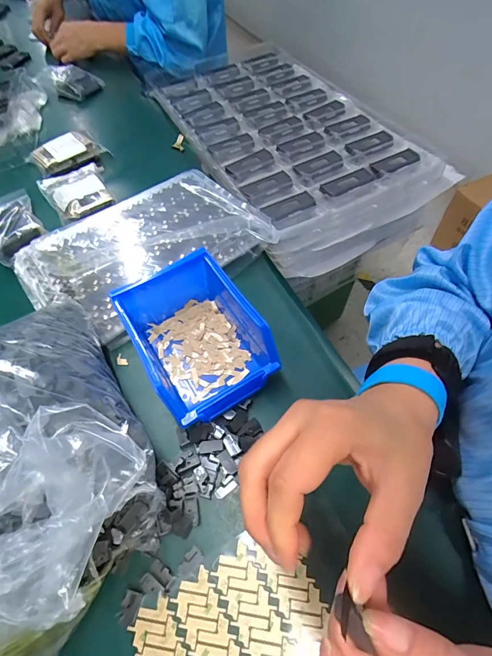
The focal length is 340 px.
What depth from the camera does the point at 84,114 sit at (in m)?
0.684

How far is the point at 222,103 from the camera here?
2.060 feet

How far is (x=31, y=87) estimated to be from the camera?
681mm

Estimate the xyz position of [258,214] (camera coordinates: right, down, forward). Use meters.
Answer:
(0.017, -0.146, 0.442)

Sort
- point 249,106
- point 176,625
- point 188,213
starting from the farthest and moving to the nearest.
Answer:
1. point 249,106
2. point 188,213
3. point 176,625

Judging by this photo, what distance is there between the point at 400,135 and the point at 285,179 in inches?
8.10

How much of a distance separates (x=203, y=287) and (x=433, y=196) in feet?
1.314

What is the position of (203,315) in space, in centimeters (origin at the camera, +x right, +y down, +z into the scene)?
(-4.8, -1.4, 38.3)

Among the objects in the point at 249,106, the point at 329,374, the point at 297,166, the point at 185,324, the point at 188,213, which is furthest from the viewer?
the point at 249,106

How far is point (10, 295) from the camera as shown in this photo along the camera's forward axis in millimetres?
426

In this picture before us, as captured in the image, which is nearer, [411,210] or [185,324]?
[185,324]

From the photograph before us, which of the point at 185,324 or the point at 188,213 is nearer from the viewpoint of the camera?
the point at 185,324

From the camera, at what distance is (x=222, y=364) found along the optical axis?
1.159ft

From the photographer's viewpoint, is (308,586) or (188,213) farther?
(188,213)

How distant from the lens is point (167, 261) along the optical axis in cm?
42.1

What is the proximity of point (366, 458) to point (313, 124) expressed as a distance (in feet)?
1.895

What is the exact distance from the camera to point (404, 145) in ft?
1.766

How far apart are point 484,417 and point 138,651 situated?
11.67 inches

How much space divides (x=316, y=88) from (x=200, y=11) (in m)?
0.282

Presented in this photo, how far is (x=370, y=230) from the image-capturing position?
51.0 centimetres

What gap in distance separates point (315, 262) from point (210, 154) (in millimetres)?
250

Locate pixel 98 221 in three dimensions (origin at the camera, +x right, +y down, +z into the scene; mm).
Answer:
(-199, -143, 463)

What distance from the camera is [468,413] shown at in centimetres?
26.4
